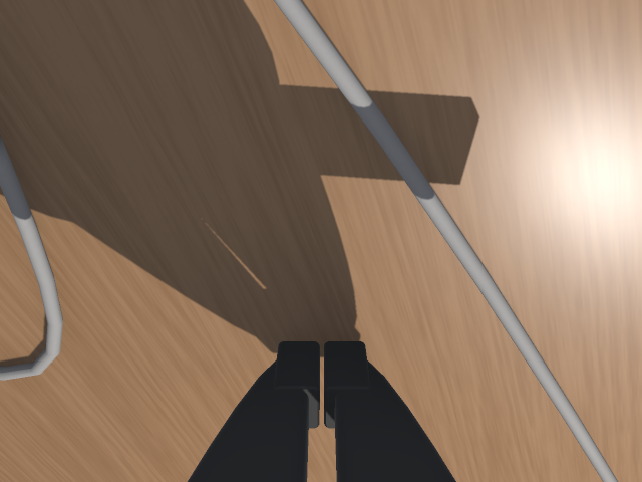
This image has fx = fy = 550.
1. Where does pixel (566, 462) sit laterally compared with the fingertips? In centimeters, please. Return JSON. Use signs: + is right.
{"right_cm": 7.5}
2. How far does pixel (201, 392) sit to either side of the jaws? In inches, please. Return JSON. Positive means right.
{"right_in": -1.4}
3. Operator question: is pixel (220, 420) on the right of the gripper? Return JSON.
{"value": false}
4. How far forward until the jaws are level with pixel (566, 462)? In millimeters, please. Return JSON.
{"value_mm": 8}
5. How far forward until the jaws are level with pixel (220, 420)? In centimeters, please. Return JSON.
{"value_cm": 1.4}
